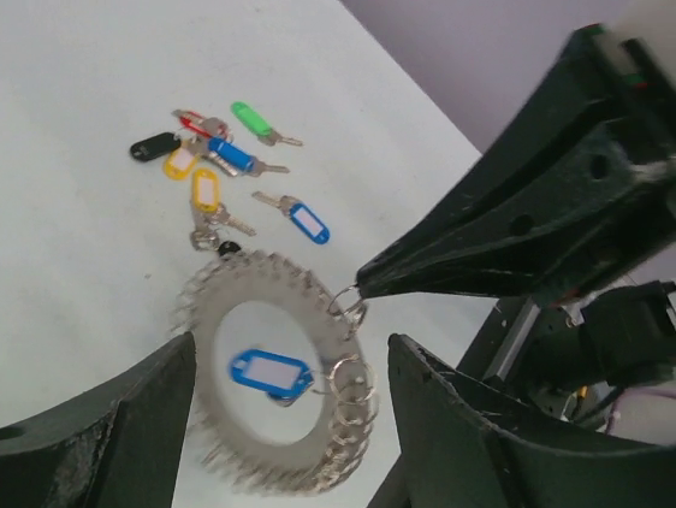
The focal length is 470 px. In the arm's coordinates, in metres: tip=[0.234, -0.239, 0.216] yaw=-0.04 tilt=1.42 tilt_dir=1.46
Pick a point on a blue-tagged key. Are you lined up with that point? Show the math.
Blue-tagged key: pixel (292, 207)
Going straight down, the gripper lands at: (157, 457)
Offset right in the image: about 0.095 m
Offset up in the image: about 0.241 m
Image right, in the arm's axes = (cos(yaw), sin(yaw)) = (cos(-0.04), sin(-0.04)) = (0.999, -0.040)
Image up, in the arm's axes = (-sin(yaw), cos(yaw)) = (0.040, 0.999)
Move = offset right * image right + offset up * image up = 0.095 * (0.999, -0.040) + 0.241 * (0.040, 0.999) = (0.105, 0.237) m
Target = tip + move = (0.234, -0.239) + (0.105, 0.237) = (0.339, -0.002) m
Distance to move = sqrt(0.105^2 + 0.237^2) = 0.259 m
Lined up (within 0.02 m)? 0.259 >= 0.02, so no
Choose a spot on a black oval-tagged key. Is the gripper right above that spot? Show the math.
Black oval-tagged key: pixel (164, 143)
Going straight down, the gripper lands at: (157, 457)
Offset right in the image: about -0.035 m
Offset up in the image: about 0.265 m
Image right, in the arm's axes = (cos(yaw), sin(yaw)) = (cos(-0.04), sin(-0.04)) = (0.999, -0.040)
Image up, in the arm's axes = (-sin(yaw), cos(yaw)) = (0.040, 0.999)
Move = offset right * image right + offset up * image up = -0.035 * (0.999, -0.040) + 0.265 * (0.040, 0.999) = (-0.024, 0.266) m
Target = tip + move = (0.234, -0.239) + (-0.024, 0.266) = (0.210, 0.027) m
Distance to move = sqrt((-0.024)^2 + 0.266^2) = 0.267 m
Lined up (within 0.02 m)? 0.267 >= 0.02, so no
